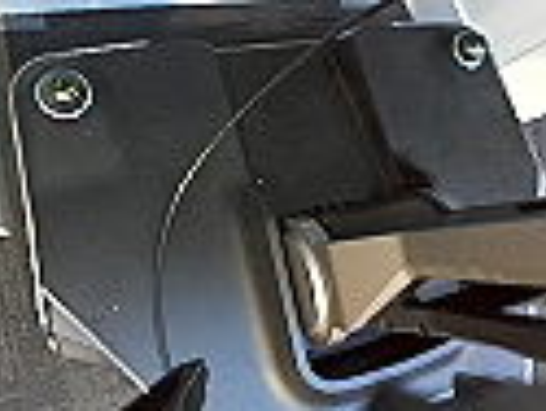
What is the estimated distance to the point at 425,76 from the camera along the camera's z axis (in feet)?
1.85

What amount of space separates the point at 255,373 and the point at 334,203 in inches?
8.72

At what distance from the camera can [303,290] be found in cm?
36.3

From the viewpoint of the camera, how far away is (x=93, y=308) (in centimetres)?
36.0

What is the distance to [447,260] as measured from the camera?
23.3 centimetres

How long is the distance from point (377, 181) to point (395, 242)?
0.27m

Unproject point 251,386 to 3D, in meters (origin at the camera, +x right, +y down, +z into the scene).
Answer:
(-0.022, 0.181, 0.385)

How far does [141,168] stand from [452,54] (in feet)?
1.54

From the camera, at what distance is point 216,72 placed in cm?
46.7

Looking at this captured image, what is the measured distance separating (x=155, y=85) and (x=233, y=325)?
27.8 centimetres

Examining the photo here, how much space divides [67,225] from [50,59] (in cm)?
18.0

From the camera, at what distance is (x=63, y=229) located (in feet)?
1.21

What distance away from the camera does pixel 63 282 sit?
1.178ft

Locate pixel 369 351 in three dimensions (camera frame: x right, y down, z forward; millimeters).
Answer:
(110, 169, 452)

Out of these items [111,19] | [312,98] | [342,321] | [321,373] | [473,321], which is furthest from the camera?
[111,19]

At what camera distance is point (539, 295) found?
262mm

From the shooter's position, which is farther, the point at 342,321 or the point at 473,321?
the point at 342,321

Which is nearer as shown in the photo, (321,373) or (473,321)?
(473,321)

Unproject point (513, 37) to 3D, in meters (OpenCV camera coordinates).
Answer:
(0.402, -0.282, 0.685)

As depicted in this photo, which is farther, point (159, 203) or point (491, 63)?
point (491, 63)

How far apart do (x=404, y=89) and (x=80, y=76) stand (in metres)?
0.41

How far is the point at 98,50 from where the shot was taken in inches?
16.82

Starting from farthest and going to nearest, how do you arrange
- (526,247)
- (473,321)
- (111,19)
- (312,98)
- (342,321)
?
(111,19), (312,98), (342,321), (473,321), (526,247)
